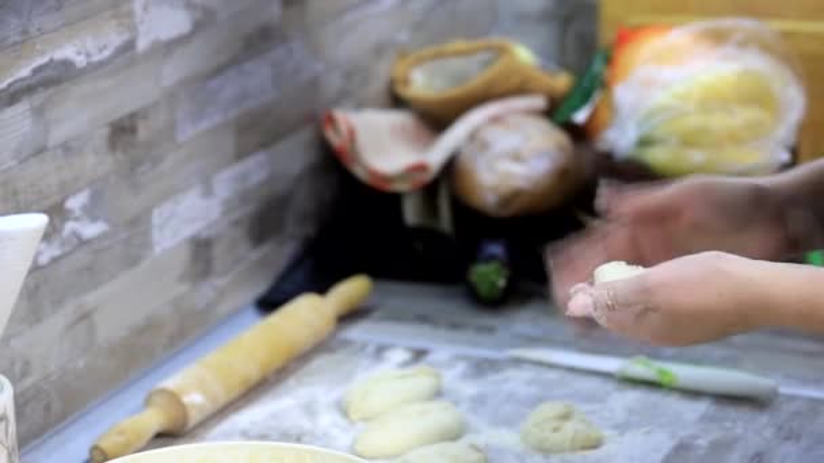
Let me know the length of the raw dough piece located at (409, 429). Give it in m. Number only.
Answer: 0.09
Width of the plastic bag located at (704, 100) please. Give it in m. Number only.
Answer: 0.18
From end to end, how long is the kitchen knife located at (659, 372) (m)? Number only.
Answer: 0.22
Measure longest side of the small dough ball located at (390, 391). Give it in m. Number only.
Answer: 0.08
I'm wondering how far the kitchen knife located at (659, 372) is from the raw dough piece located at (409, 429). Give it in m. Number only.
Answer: 0.23
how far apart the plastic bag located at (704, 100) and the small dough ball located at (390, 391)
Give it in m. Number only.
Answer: 0.44
